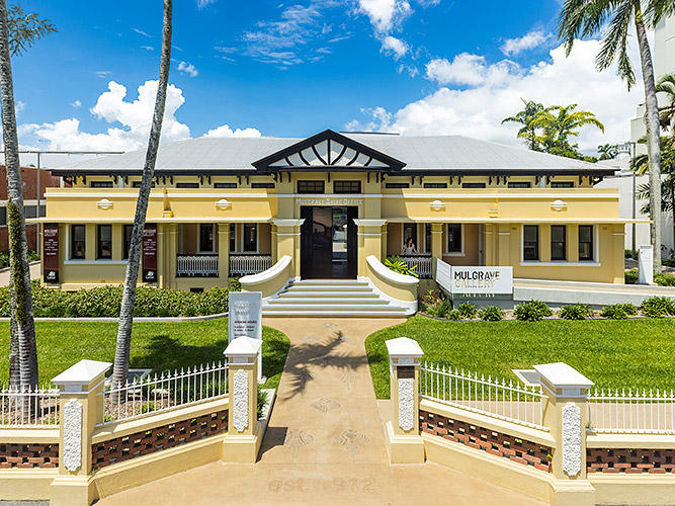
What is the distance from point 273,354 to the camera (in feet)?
38.0

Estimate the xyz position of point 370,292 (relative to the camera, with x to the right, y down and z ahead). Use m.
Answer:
(1.42, 1.71, 16.84)

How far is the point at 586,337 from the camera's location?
12736 millimetres

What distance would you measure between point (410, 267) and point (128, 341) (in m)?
13.6

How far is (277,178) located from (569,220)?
14.1 metres

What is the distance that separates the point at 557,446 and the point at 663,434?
1888 mm

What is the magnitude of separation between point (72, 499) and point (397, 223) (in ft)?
58.0

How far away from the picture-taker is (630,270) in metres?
23.7

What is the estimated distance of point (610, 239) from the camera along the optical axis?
1947 cm

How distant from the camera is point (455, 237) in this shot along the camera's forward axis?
21852 millimetres

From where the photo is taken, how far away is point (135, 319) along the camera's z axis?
48.9 ft

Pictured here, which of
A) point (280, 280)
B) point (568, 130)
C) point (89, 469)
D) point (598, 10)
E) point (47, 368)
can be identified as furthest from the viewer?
point (568, 130)

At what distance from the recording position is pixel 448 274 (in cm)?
1614

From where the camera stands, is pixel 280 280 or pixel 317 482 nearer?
pixel 317 482

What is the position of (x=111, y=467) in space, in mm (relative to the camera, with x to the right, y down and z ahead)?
(-3562, 3374, 6111)

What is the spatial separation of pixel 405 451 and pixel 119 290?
14330 mm

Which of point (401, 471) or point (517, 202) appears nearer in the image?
point (401, 471)

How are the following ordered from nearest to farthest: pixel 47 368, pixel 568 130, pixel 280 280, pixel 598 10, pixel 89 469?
pixel 89 469 < pixel 47 368 < pixel 280 280 < pixel 598 10 < pixel 568 130

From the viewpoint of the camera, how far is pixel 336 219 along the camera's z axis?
3982 centimetres

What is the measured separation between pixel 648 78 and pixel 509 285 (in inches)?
604

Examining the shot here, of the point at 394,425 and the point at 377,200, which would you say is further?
the point at 377,200

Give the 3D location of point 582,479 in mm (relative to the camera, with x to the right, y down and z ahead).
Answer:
(3713, 3432, 6008)

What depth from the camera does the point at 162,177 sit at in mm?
21907
